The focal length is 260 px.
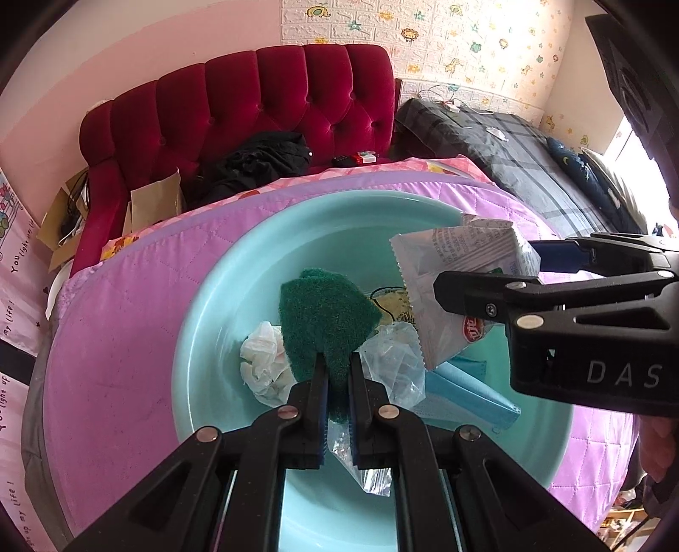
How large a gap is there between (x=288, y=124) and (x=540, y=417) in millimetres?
1015

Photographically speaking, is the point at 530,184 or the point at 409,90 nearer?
the point at 530,184

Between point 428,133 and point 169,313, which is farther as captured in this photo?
point 428,133

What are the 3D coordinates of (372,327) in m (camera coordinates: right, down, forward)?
(0.020, 0.017, 0.133)

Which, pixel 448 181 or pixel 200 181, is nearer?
pixel 448 181

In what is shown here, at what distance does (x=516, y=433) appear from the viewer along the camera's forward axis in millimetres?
141

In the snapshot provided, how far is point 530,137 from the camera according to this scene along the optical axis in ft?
3.439

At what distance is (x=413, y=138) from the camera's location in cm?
105.9

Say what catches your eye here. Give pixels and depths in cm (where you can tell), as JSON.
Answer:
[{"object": "crumpled white tissue", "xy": [263, 361], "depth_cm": 16.2}, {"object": "light blue face mask", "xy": [471, 391], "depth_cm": 15.2}, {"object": "crumpled clear plastic bag", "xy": [395, 365]}]

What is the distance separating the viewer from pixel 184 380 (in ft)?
0.391

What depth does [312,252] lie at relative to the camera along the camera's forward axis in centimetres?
20.2

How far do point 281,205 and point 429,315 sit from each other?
9.78 inches

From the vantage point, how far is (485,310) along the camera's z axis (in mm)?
87

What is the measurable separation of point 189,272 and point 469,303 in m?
0.270

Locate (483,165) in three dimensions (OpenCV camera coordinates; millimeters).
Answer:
(561, -484, 786)

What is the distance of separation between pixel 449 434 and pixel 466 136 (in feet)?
3.839

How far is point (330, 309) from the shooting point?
130mm

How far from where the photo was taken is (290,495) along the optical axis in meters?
0.130
